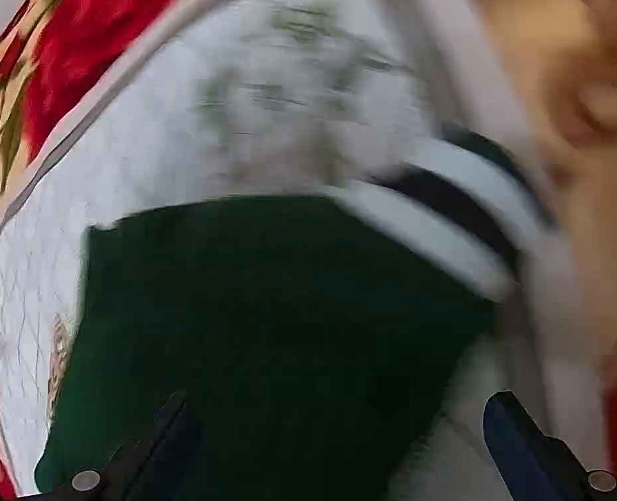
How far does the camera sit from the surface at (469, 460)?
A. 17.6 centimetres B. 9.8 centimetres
A
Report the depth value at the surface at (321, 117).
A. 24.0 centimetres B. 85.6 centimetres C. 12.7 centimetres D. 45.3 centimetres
A
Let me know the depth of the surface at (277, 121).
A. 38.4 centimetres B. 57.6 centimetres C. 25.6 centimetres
C
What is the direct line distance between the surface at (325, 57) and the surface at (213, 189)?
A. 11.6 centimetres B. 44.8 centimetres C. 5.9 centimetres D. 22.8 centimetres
A
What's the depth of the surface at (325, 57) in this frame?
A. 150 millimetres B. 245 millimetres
B
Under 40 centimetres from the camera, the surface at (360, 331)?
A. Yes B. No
A
